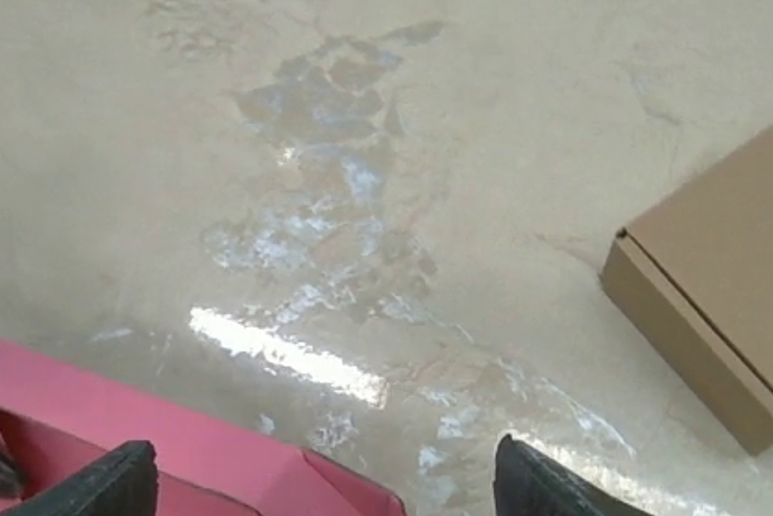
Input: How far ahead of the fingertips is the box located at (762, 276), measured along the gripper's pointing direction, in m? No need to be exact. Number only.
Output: 0.10
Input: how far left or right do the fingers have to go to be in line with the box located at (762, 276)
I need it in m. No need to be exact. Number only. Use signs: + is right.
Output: 0.15
